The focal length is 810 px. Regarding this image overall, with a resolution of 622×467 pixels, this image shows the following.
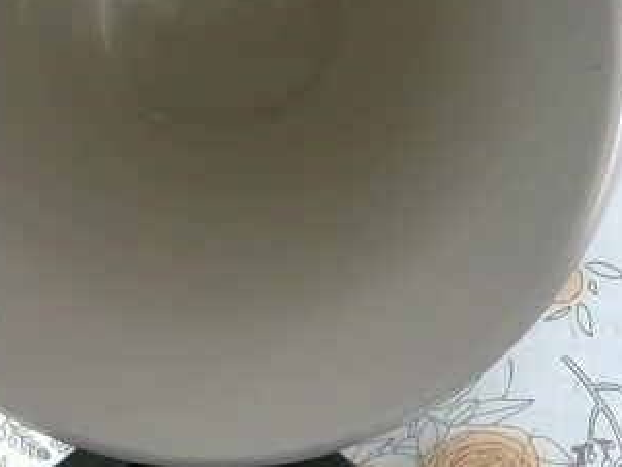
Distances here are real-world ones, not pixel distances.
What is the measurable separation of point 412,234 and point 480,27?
24mm

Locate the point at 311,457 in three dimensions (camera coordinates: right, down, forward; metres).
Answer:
(0.000, 0.025, 0.090)

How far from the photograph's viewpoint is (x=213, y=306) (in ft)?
0.320

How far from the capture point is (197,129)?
0.144 metres

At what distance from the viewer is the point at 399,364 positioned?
0.289 feet

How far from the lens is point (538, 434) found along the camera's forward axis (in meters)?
0.240

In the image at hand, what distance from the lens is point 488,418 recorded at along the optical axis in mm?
237

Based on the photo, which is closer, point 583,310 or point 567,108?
point 567,108

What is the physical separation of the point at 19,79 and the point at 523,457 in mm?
188

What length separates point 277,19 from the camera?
0.145 m

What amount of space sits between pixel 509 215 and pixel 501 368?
6.09 inches

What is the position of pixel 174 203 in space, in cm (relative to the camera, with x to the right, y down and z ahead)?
(-2.0, -0.4, 11.9)

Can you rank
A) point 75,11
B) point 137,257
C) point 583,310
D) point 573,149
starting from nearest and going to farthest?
1. point 573,149
2. point 137,257
3. point 75,11
4. point 583,310

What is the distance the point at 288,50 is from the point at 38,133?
0.054 m

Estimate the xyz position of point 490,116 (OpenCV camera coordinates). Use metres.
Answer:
(0.019, -0.013, 0.093)

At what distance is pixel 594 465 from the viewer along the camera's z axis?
0.244 meters

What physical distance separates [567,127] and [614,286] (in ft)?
0.523

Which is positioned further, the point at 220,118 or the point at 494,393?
the point at 494,393

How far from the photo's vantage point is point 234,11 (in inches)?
5.65

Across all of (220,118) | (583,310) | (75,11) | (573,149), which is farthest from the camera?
(583,310)

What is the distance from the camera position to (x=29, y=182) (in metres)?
0.102

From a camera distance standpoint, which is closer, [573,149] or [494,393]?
[573,149]
